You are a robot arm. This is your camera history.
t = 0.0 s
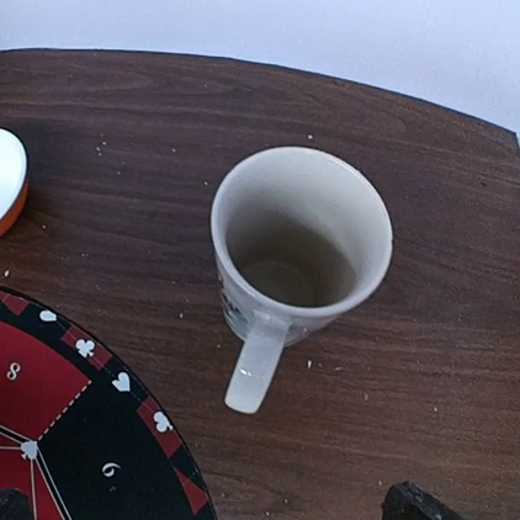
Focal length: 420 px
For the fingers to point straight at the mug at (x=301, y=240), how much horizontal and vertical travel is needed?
2.7 inches to the right; 0.2 inches up
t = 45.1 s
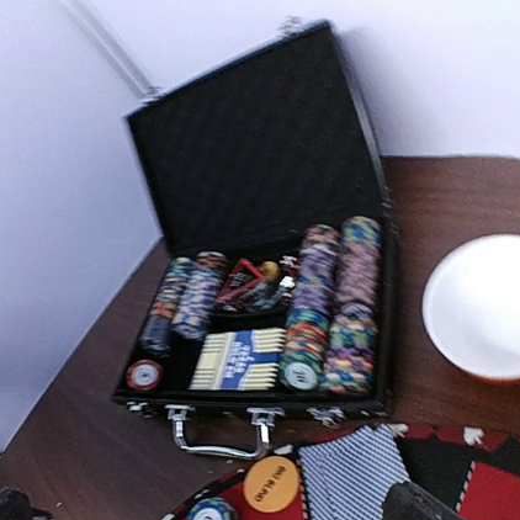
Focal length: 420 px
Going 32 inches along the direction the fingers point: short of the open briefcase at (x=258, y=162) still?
no
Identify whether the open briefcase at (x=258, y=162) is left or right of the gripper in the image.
right
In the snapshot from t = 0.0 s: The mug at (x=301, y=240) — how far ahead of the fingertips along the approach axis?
approximately 8.5 inches
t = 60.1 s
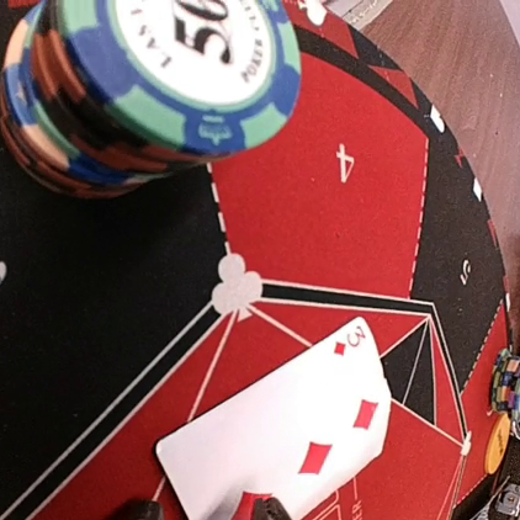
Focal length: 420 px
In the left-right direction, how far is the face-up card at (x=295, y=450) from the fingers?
1.0 inches to the right
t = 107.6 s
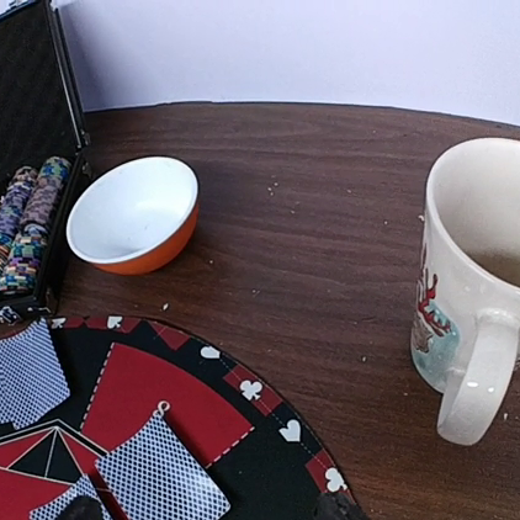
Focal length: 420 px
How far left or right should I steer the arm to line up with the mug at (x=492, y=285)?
4.1 inches to the right
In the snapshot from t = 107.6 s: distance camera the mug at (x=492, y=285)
approximately 5.1 inches
